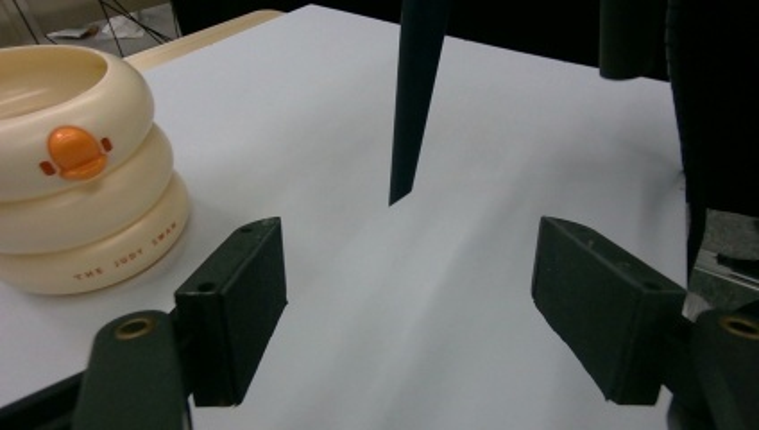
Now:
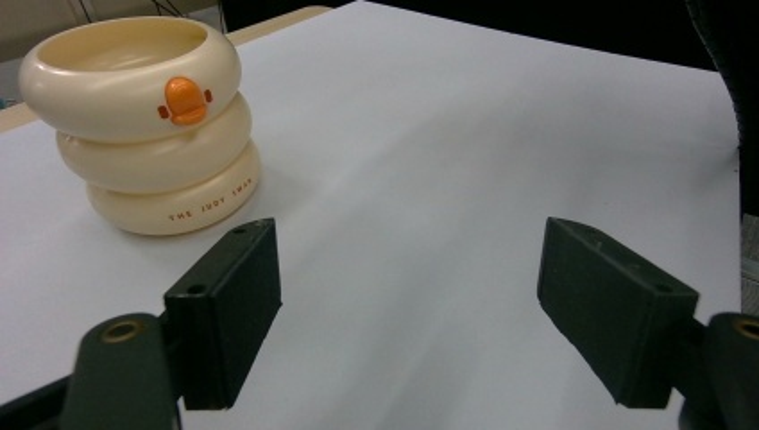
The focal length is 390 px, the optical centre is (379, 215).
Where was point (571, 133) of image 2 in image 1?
[525, 150]
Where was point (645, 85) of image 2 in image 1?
[598, 95]
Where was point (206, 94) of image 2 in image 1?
[104, 142]
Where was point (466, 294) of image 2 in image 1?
[411, 344]
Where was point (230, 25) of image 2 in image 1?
[183, 27]
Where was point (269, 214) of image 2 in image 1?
[199, 258]
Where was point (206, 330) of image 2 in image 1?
on the gripper
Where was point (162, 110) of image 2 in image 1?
[45, 166]
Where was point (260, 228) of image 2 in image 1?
on the gripper
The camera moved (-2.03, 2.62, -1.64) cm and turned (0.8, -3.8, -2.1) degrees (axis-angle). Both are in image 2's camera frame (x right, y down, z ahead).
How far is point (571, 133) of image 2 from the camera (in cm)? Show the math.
Same point in image 1: (525, 150)
Lens distortion: small
Corrected for the turn = (525, 150) rotated by (-0.8, 3.8, 2.1) degrees = (557, 160)
Parallax in y = 160 - 133 = 27 px
Pixels from centre = 160 - 215 = -55 px
Depth = (focal length * move down - pixels from centre * move ahead) / parallax = (390 * 2.62 - (-55) * (-1.64)) / 27 = (1021.8 - 90.2) / 27 = 931.6 / 27 = 34.5 cm
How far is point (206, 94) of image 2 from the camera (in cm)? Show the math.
Same point in image 1: (104, 142)
Lens distortion: small
Corrected for the turn = (104, 142) rotated by (-0.8, 3.8, 2.1) degrees = (144, 141)
Parallax in x = 144 - 206 = -62 px
Pixels from centre = 144 - 379 = -235 px
Depth = (focal length * move right - pixels from centre * move ahead) / parallax = (390 * (-2.03) - (-235) * (-1.64)) / (-62) = (-791.7 - 385.4) / (-62) = -1177.1 / (-62) = 19.0 cm
